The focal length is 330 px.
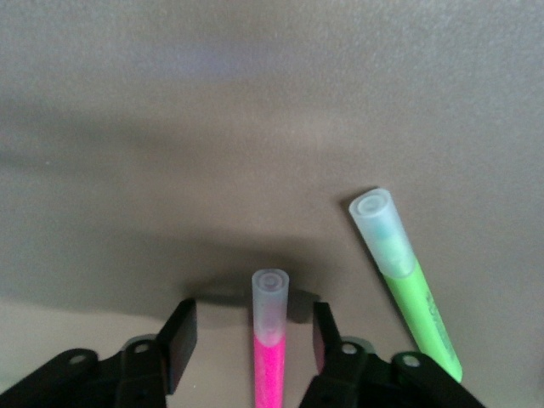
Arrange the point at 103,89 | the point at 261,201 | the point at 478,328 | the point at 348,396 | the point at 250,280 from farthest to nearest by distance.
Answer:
the point at 478,328, the point at 250,280, the point at 261,201, the point at 103,89, the point at 348,396

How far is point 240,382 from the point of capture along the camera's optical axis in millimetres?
197

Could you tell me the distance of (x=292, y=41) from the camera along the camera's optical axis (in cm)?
9.9

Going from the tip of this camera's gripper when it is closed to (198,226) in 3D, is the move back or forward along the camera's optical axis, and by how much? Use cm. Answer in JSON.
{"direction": "back", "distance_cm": 2.9}

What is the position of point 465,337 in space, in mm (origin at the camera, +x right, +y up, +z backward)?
(105, -72, -180)

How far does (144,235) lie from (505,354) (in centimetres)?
20.8

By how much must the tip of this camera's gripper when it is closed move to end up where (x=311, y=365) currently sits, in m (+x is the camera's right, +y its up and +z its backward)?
(0.032, -0.029, -0.026)

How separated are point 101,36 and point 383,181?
0.106m

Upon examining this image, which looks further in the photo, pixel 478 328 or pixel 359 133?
pixel 478 328

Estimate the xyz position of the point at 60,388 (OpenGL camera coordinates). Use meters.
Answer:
(-0.061, -0.052, -0.094)

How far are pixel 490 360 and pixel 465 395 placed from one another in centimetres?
13.2

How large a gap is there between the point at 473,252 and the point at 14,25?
188 mm

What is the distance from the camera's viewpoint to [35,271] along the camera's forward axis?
14.6cm

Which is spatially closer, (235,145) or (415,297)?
(235,145)

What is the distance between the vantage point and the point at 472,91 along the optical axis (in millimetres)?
109

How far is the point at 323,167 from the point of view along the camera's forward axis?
12.2 centimetres

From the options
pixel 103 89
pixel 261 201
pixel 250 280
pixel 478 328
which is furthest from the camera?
pixel 478 328

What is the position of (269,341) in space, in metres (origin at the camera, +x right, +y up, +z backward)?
(-0.003, -0.063, -0.154)

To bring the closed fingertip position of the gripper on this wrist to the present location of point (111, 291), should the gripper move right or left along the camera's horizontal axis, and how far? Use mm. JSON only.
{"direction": "left", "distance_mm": 66}

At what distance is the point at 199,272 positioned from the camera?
0.149 meters

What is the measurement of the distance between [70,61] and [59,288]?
0.341 feet

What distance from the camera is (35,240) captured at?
5.38 inches

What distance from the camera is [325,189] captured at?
127 millimetres

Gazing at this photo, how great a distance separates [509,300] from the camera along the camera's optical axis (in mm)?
164

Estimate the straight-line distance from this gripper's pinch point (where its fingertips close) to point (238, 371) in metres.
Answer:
0.044

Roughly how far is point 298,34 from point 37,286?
15.5cm

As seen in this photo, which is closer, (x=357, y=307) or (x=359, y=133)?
(x=359, y=133)
